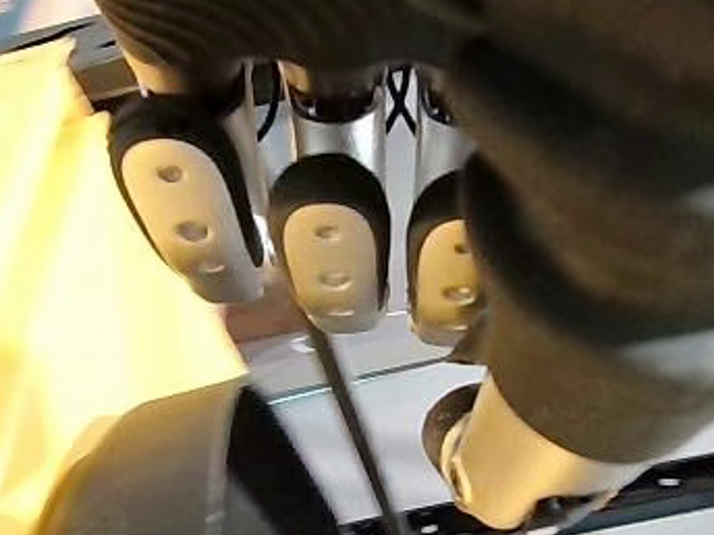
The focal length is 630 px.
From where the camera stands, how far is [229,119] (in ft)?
0.313

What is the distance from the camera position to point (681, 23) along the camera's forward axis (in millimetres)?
46

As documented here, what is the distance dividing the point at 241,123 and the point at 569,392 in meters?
0.064

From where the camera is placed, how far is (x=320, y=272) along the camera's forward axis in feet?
0.376

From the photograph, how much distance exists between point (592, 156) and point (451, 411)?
68mm

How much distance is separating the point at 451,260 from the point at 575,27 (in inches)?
2.14

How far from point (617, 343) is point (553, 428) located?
17 millimetres

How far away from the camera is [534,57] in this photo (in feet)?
0.182

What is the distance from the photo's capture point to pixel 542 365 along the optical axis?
6.4cm

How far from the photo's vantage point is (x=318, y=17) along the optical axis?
73mm

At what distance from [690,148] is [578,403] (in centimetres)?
2.8

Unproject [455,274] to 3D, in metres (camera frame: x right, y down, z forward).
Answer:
(0.016, 0.001, 0.104)

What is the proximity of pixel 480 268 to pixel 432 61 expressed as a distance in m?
0.025

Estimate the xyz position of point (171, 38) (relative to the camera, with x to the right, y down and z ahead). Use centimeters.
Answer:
(-2.2, -2.6, 8.0)

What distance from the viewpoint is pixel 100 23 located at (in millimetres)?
271

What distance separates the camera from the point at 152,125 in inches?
3.56

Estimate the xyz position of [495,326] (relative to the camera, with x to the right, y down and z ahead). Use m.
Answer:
(0.016, 0.007, 0.070)

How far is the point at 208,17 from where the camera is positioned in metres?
0.075
